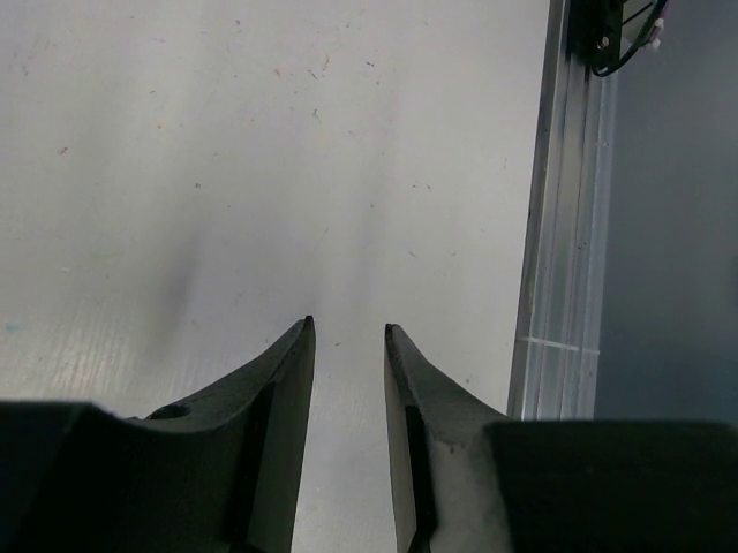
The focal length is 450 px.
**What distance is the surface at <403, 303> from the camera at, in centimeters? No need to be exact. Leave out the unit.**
35

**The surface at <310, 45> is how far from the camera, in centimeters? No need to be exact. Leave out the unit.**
34

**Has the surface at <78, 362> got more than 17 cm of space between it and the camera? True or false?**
true

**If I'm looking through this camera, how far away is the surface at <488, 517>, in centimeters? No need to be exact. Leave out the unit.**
3

